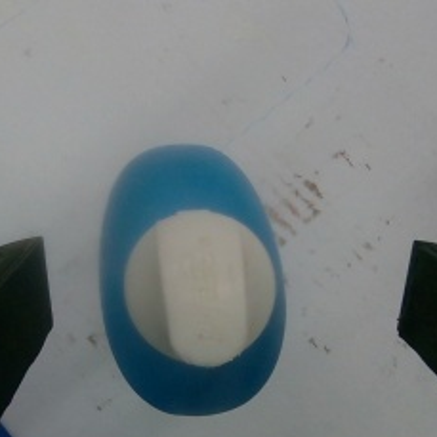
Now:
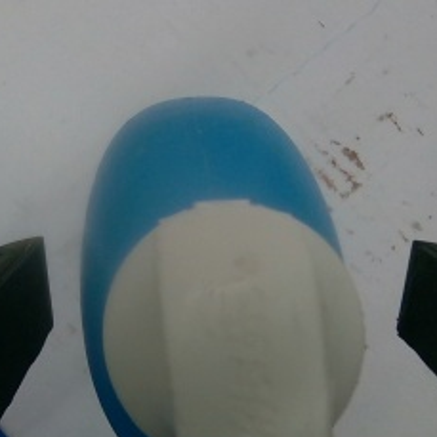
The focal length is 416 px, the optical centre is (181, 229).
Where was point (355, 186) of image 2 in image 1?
[315, 212]
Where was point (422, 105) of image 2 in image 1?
[369, 145]
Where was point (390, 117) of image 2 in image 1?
[343, 154]
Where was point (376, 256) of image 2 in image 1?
[335, 272]
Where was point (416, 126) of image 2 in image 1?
[365, 162]
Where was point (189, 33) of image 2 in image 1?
[174, 84]
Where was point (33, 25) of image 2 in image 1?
[40, 77]
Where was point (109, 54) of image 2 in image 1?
[106, 101]
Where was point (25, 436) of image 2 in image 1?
[28, 436]
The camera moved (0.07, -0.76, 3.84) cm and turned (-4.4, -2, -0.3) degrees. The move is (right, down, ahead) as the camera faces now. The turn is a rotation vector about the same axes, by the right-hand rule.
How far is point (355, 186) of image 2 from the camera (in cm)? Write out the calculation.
In image 1: (315, 212)
Lens distortion: small
Corrected for the turn = (315, 212) rotated by (4.4, 2, 0.3) degrees = (332, 180)
Shift in x = 332 - 355 = -23 px
Pixels from centre = 332 - 181 = 151 px
Depth = (focal length · move right - pixels from centre · move ahead) / shift = (416 · 0.07 - 151 · 3.84) / (-23) = (29.12 - 579.84) / (-23) = -550.72 / (-23) = 23.9 cm
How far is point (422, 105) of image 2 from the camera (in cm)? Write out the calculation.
In image 1: (369, 145)
Lens distortion: small
Corrected for the turn = (369, 145) rotated by (4.4, 2, 0.3) degrees = (391, 110)
Shift in x = 391 - 422 = -31 px
Pixels from centre = 391 - 181 = 210 px
Depth = (focal length · move right - pixels from centre · move ahead) / shift = (416 · 0.07 - 210 · 3.84) / (-31) = (29.12 - 806.4) / (-31) = -777.28 / (-31) = 25.1 cm
